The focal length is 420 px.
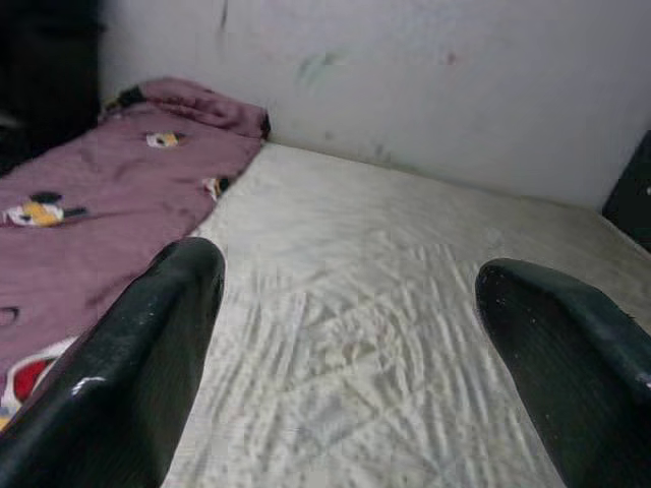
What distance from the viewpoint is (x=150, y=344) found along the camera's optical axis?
62 millimetres

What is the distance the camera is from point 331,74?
4.346 feet

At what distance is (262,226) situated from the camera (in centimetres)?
90.6

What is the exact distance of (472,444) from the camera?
529mm

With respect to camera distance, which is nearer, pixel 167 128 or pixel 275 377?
pixel 275 377

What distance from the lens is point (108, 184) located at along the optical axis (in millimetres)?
891

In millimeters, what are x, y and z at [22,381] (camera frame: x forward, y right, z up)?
(459, -340, -153)

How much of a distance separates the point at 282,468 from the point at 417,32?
1.239m

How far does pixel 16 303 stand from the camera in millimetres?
551

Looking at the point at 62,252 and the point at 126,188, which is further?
the point at 126,188

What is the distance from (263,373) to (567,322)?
1.748 ft

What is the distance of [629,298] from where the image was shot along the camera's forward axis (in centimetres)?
98.6

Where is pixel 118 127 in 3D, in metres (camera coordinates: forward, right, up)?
(1.151, -0.587, 0.324)

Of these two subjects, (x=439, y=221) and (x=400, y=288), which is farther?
(x=439, y=221)

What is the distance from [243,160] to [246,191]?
16.4cm

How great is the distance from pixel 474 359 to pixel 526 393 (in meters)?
0.642

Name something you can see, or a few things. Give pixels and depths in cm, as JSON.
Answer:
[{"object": "blanket", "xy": [92, 203], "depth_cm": 81.4}]

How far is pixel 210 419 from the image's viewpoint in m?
0.485
